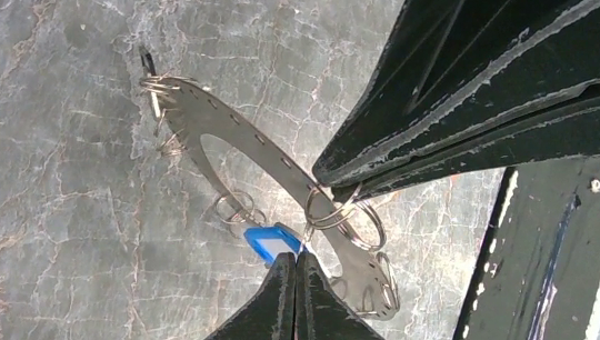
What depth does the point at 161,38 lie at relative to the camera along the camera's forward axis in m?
0.28

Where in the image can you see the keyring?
(251, 149)

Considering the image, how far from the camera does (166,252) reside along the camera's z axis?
27.3 centimetres

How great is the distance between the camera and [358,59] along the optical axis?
0.33 metres

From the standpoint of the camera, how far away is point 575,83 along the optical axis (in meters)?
0.09

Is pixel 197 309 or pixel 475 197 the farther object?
pixel 475 197

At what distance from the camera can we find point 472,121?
0.354 feet

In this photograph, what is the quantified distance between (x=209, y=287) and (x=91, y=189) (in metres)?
0.09

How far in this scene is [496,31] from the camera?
113 millimetres

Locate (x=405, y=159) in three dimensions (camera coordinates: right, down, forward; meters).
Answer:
(0.027, -0.003, 0.124)

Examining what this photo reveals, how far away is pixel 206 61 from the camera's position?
29.2cm

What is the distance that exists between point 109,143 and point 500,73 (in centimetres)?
22.5

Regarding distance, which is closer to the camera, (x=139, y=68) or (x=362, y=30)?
(x=139, y=68)

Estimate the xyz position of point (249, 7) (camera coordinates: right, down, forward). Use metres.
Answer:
(-0.031, -0.101, 0.305)

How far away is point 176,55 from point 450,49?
204 mm

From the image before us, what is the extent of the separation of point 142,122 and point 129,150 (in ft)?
0.06

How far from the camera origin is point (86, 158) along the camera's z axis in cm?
26.4

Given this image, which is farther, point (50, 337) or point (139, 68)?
point (139, 68)
